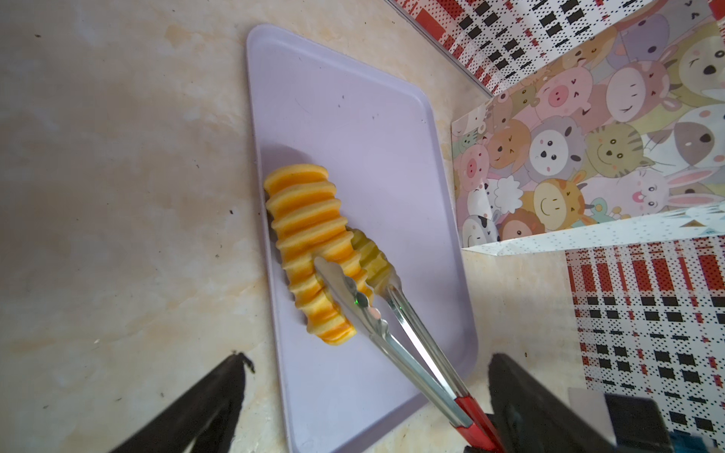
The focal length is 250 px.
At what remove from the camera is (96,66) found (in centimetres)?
17.7

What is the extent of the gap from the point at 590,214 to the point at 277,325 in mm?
336

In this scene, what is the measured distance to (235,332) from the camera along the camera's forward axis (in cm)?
19.6

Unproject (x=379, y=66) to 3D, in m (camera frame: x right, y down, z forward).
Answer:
(0.025, -0.210, 0.356)

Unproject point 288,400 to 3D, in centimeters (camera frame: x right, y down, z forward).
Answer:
(-5.8, 12.9, 20.6)

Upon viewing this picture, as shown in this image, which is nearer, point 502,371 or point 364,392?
point 502,371

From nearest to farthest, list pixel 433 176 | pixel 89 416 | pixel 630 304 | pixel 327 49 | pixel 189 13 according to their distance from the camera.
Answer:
pixel 89 416 → pixel 189 13 → pixel 327 49 → pixel 433 176 → pixel 630 304

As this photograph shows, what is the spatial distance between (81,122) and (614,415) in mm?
387

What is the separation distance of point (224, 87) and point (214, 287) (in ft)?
0.522

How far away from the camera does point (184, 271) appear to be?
185 millimetres

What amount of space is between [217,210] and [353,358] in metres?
0.173

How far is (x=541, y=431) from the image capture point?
65 millimetres

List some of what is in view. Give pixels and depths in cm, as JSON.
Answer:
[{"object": "paper bag", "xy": [588, 136], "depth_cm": 26.9}, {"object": "lavender tray", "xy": [344, 128], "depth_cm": 29.3}, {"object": "ribbed orange-and-yellow striped fake bread", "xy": [309, 235], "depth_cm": 20.0}]

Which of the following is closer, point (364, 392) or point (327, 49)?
point (364, 392)

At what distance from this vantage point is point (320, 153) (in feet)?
0.882

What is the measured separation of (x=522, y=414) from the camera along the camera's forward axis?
74 mm

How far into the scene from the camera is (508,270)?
0.467m

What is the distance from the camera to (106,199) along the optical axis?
0.551ft
